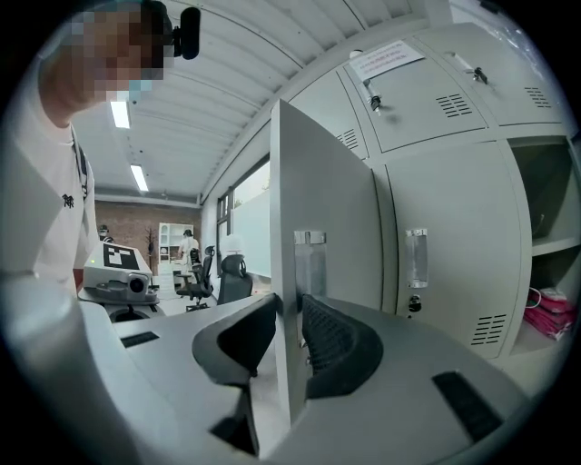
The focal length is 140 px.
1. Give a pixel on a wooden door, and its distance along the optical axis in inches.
no wooden door in this image
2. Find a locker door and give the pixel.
(333, 210)
